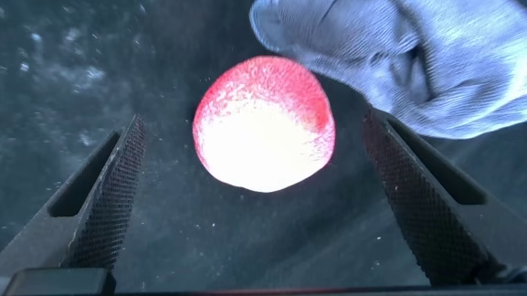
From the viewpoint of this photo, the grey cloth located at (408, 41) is 13.0 cm away.
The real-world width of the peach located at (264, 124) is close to 6.2 cm.
